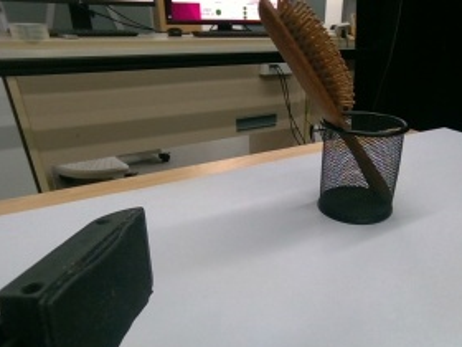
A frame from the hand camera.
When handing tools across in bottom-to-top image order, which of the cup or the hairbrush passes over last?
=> the hairbrush
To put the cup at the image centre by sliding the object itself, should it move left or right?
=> left
